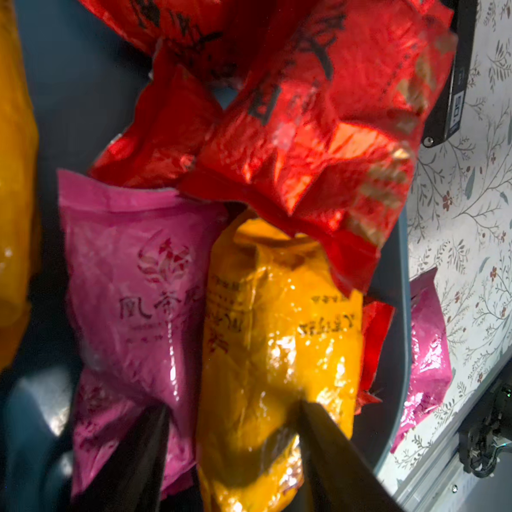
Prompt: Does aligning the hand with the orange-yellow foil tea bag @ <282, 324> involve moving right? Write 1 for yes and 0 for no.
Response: 1

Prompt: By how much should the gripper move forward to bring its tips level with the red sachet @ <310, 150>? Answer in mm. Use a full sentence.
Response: The remaining forward travel before the fingers are even with the red sachet @ <310, 150> is 10 millimetres.

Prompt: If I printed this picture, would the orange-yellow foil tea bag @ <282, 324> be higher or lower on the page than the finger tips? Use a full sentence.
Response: In the picture, the orange-yellow foil tea bag @ <282, 324> appears higher than the finger tips.

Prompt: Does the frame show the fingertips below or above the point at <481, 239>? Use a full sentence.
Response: In the frame, the fingertips are below the point at <481, 239>.

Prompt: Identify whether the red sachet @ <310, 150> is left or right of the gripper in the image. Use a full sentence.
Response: Measured against the claw, the red sachet @ <310, 150> lies right.

